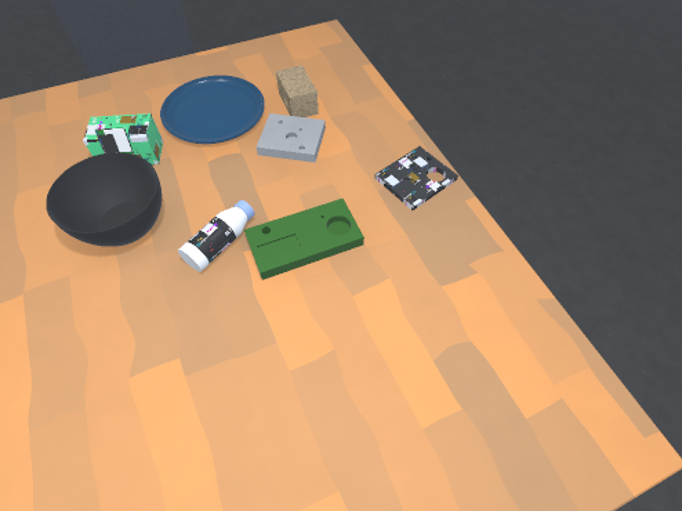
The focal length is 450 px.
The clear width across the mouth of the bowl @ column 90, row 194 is 5.6 in.
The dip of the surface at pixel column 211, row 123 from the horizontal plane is 0 deg.
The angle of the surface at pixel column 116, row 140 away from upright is 16 deg.
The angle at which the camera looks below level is 57 deg.
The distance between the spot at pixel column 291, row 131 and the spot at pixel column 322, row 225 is 8.2 in.
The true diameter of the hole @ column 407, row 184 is 1.1 in.
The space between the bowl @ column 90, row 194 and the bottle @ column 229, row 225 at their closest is 2.2 in.
